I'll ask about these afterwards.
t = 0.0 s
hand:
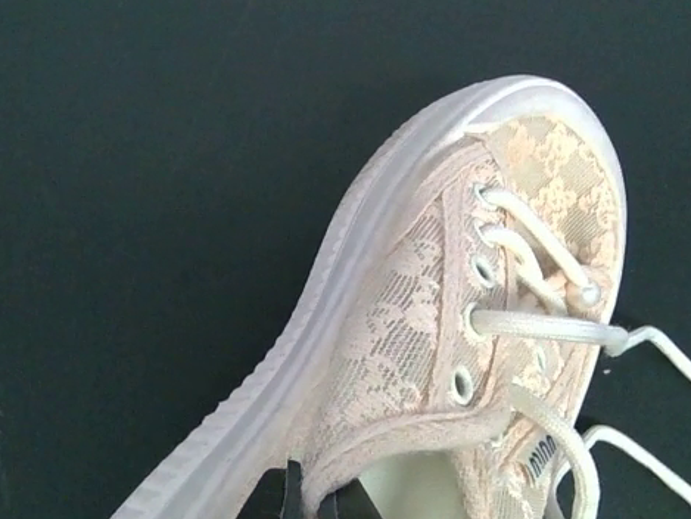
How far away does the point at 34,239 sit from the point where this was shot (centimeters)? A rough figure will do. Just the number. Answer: 20
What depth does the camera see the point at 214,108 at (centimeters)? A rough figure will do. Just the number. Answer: 24
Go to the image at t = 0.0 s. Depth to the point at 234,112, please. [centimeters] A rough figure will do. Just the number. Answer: 24
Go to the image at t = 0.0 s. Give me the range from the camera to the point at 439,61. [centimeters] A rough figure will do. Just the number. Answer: 28
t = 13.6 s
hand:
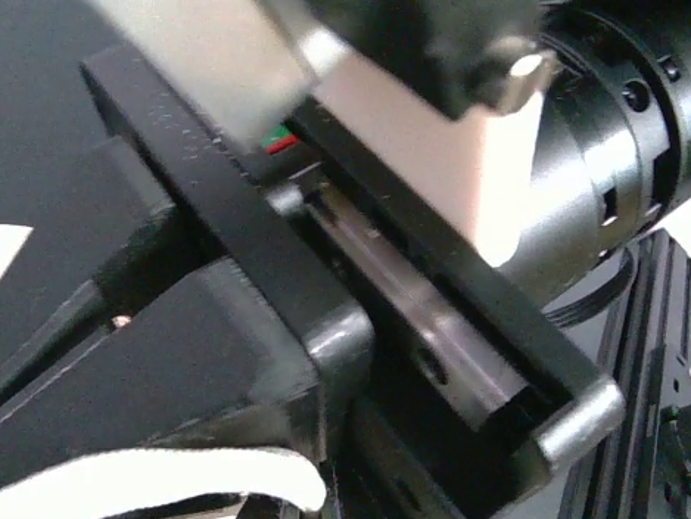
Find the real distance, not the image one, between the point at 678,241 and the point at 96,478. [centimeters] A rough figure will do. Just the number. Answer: 70
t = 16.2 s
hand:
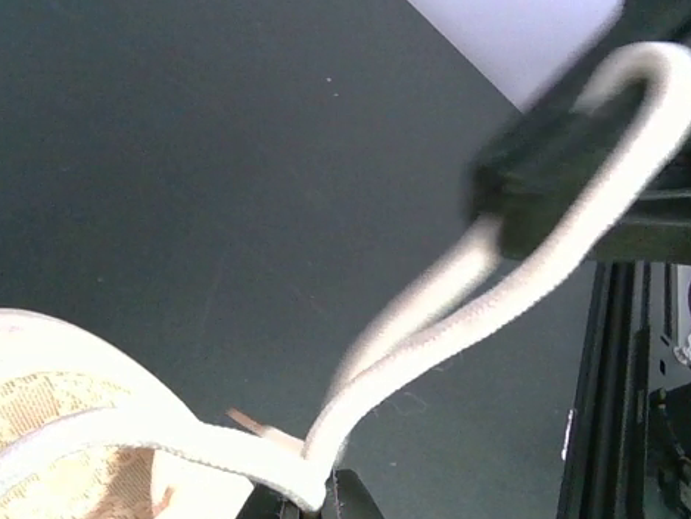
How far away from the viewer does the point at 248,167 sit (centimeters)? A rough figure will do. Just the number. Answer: 32
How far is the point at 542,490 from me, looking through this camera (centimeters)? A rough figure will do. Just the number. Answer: 32
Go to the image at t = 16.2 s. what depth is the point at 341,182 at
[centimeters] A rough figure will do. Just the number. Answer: 36
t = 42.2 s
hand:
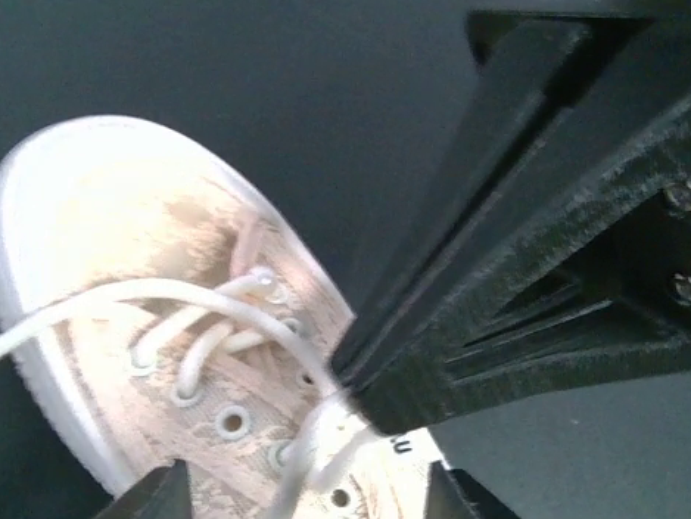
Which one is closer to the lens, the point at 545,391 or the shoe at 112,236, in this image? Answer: point at 545,391
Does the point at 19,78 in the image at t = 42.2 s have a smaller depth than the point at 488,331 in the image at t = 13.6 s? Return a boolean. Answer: False
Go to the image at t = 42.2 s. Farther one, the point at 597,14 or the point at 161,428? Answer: point at 161,428
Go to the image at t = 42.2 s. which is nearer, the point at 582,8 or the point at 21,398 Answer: point at 582,8
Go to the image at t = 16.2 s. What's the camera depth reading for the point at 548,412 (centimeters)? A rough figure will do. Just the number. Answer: 36
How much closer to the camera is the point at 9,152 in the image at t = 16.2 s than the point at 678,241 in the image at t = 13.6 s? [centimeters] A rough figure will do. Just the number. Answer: 41
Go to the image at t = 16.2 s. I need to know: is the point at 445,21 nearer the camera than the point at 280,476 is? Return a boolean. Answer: False
